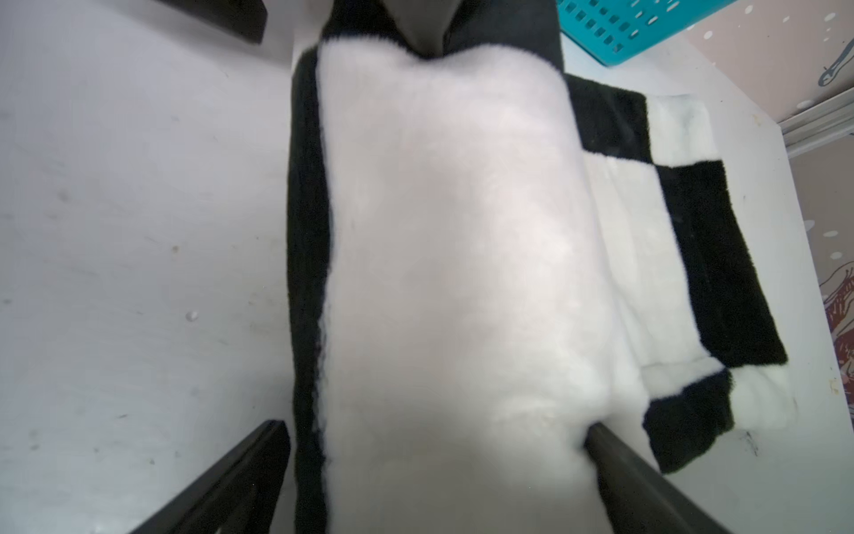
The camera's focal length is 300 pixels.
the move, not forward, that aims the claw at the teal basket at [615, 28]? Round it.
Right by 15 cm, up by 14 cm
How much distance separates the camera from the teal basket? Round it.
Approximately 25 cm
